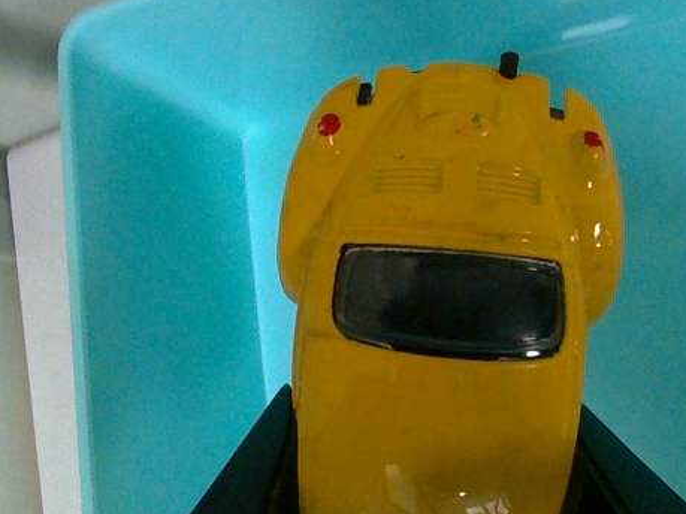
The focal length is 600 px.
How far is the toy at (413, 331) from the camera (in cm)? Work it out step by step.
Real size ≈ 3.5 cm
Edge pixels: (296, 331), (586, 331)
Apparent size = 586 − 296 = 290 px
Distance = focal length × real size / apparent size = 600 × 3.5 / 290 = 7.2 cm
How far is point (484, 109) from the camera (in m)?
0.08
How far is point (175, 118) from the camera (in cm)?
24.9
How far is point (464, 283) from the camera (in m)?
0.07
